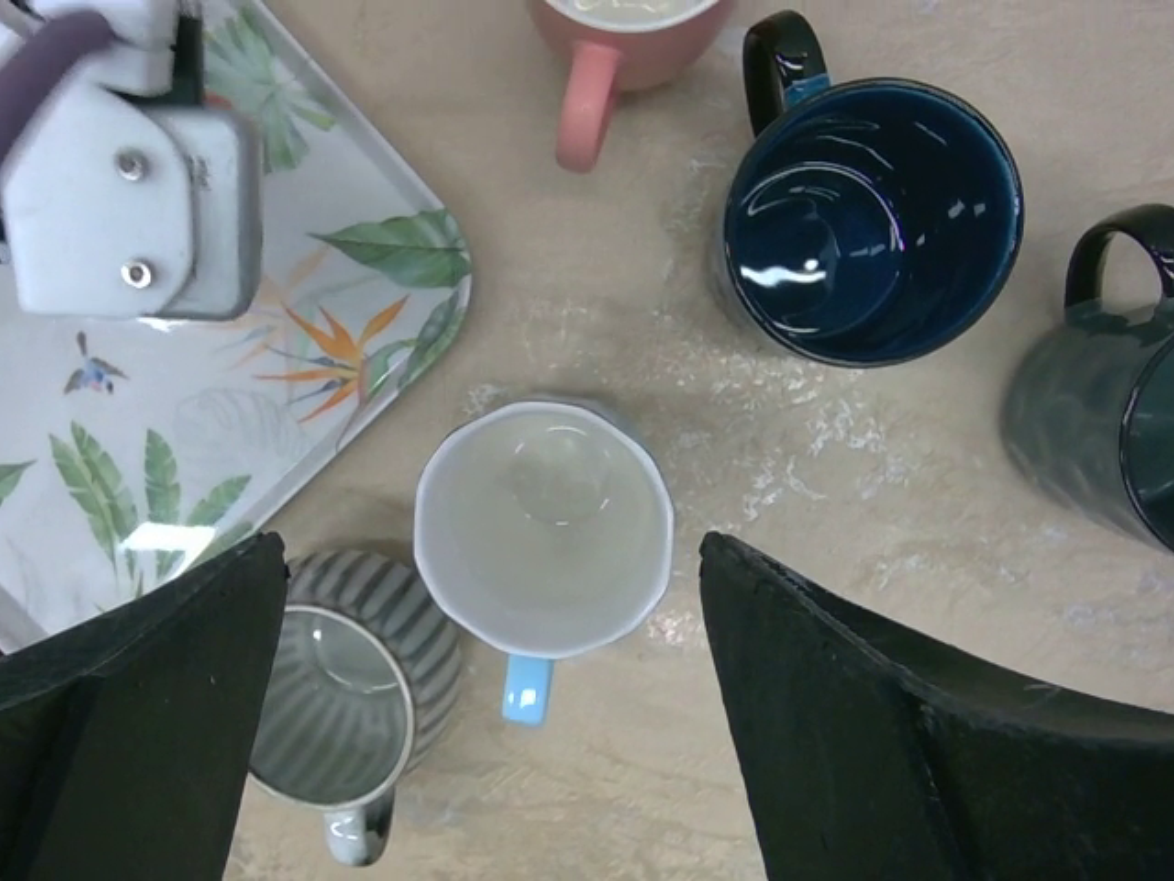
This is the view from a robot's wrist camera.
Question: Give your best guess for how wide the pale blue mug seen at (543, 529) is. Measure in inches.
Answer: 3.2 in

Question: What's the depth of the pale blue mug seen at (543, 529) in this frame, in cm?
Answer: 27.6 cm

